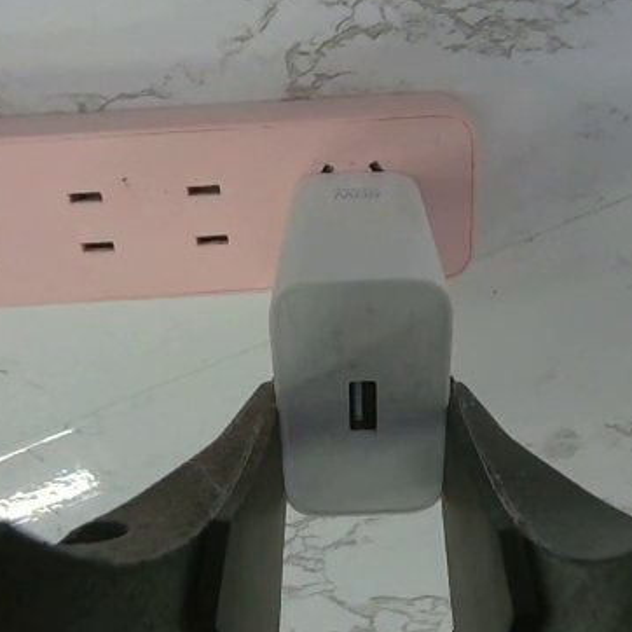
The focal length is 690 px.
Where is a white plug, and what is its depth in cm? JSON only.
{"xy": [362, 309], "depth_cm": 11.8}
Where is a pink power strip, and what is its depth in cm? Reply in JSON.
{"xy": [163, 203], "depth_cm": 16.2}
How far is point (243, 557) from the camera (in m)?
0.088
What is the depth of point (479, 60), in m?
0.176
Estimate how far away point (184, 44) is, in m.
0.171
